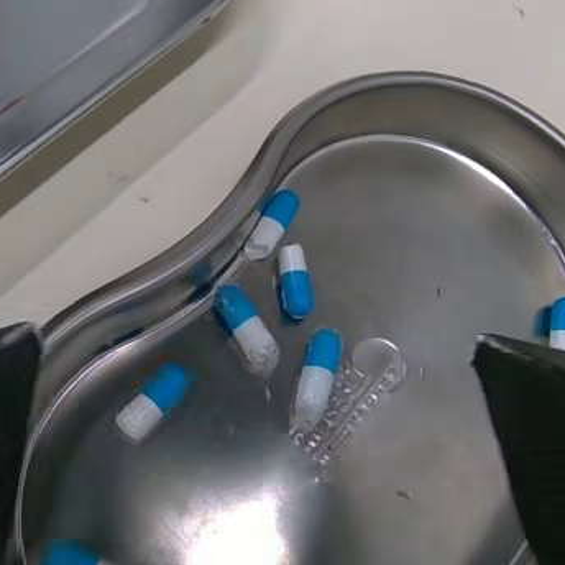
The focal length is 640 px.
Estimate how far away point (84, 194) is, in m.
0.17
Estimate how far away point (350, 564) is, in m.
0.15
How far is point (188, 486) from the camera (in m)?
0.15
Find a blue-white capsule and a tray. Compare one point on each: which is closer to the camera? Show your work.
Blue-white capsule: pixel (281, 207), depth ≈ 16.7 cm
Tray: pixel (452, 215), depth ≈ 18.9 cm
Comparison: 16.7 < 18.9
Answer: blue-white capsule
